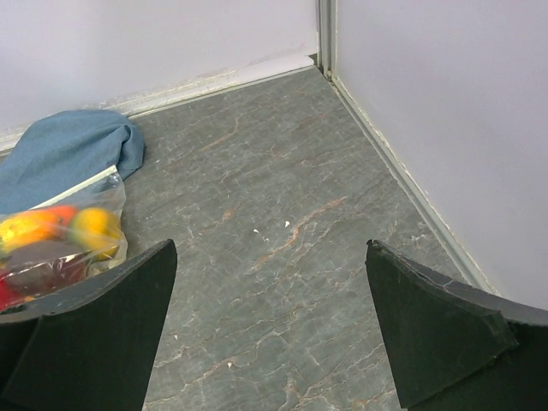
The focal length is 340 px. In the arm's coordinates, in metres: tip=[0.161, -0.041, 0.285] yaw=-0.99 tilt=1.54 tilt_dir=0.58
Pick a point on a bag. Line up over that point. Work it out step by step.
Bag: pixel (57, 243)
Going straight down, the gripper lands at: (311, 372)
Offset right in the picture ≈ -0.308 m
Offset up in the picture ≈ 0.146 m
Picture right, in the arm's axes = (cos(yaw), sin(yaw)) = (cos(-0.99), sin(-0.99)) = (0.549, -0.836)
Picture up, in the arm's axes = (-sin(yaw), cos(yaw)) = (0.836, 0.549)
Move = offset right × picture right + offset up × picture up = -0.308 × (0.549, -0.836) + 0.146 × (0.836, 0.549) = (-0.047, 0.338) m
Target = tip + move = (0.161, -0.041) + (-0.047, 0.338) = (0.114, 0.297) m
Length of the move = √((-0.047)² + 0.338²) = 0.341 m
Lined up to begin with (within 0.02 m)? 0.341 ≥ 0.02, so no
